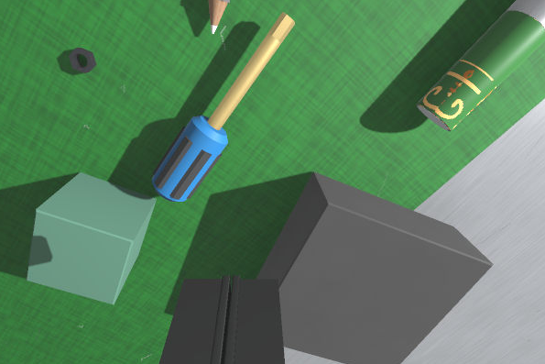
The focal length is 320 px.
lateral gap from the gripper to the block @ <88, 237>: Left: 7.1cm.
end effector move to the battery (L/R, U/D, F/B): Right: 10.7cm, then up: 5.6cm, then forward: 8.3cm.
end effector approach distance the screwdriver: 7.8cm.
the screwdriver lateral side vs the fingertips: Left.
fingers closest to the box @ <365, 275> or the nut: The box.
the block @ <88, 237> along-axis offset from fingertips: 5.4cm.
